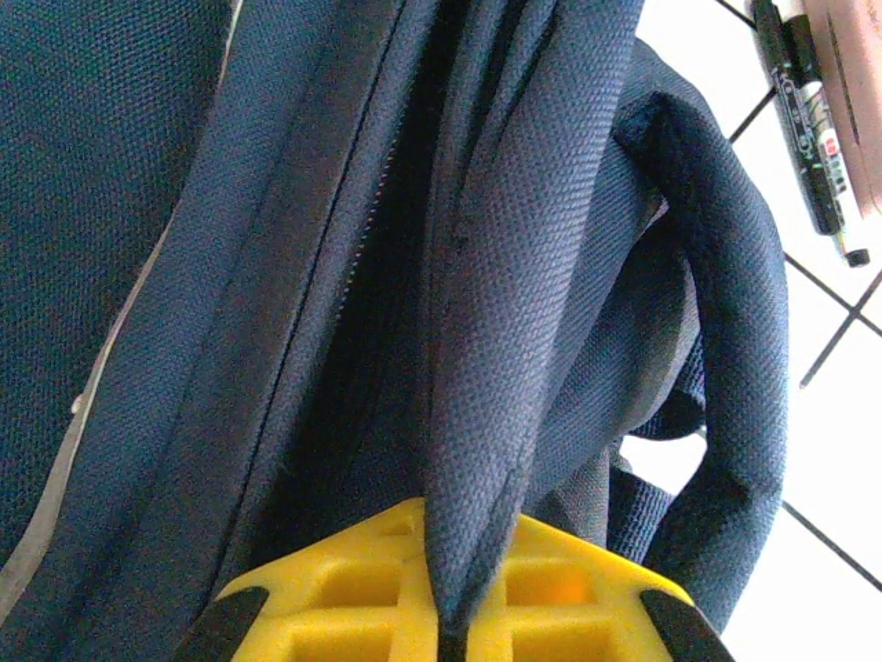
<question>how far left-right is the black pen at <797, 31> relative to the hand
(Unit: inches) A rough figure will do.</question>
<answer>right by 7 in</answer>
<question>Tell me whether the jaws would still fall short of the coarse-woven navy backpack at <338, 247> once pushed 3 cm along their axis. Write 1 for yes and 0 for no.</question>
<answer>0</answer>
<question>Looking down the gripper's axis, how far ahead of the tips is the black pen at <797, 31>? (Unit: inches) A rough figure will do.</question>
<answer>10 in</answer>
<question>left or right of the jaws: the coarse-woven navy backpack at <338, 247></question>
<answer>left</answer>
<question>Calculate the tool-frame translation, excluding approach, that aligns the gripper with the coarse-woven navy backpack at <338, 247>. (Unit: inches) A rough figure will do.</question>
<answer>left by 1 in, up by 2 in</answer>
